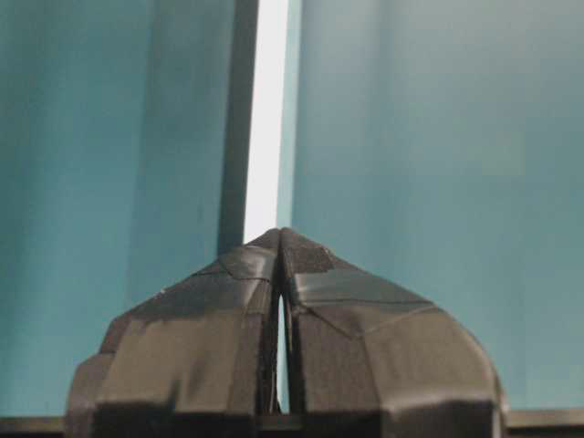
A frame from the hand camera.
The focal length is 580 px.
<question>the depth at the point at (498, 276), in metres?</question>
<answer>I'd say 0.348m.</answer>
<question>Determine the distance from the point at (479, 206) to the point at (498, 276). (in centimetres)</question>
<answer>Looks like 4.3cm.</answer>
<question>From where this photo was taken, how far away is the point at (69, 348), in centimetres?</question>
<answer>32.1cm from the camera.</answer>
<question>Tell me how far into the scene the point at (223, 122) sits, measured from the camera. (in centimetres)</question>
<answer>I'd say 34.9cm.</answer>
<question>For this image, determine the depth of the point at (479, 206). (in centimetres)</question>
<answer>Roughly 35.4cm from the viewpoint.</answer>
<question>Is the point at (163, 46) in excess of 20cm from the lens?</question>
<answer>yes</answer>
